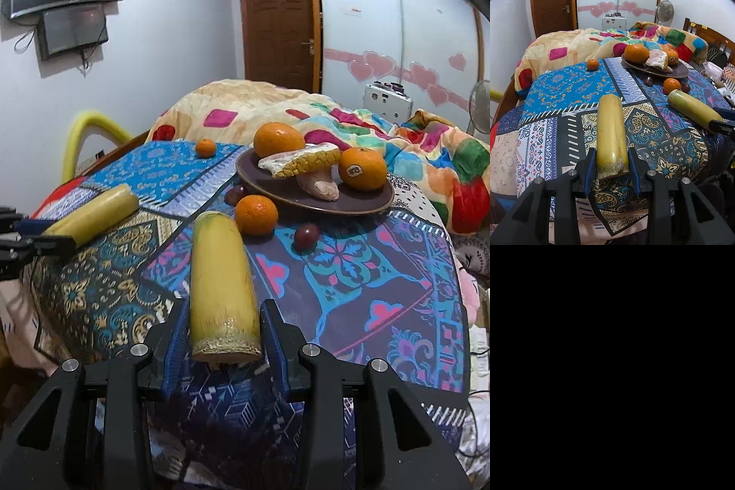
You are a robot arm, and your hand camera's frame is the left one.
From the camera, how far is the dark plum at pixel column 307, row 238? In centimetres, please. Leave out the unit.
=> 18.1
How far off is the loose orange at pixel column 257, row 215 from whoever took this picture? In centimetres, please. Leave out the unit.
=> 18.6
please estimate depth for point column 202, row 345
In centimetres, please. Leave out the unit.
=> 9.7
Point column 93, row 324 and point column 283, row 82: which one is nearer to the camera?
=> point column 93, row 324
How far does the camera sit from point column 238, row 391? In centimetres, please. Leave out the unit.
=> 10.8
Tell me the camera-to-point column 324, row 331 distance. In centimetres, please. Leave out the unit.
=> 13.7
